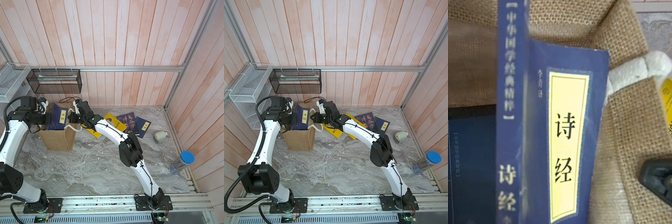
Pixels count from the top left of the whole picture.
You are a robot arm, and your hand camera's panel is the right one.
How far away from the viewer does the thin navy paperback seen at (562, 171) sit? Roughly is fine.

13cm

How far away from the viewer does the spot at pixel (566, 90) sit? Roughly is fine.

13cm

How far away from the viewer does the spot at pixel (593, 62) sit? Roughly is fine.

14cm

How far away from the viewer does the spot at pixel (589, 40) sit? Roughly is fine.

18cm

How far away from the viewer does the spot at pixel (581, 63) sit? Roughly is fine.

13cm

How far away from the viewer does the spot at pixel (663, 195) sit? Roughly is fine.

14cm

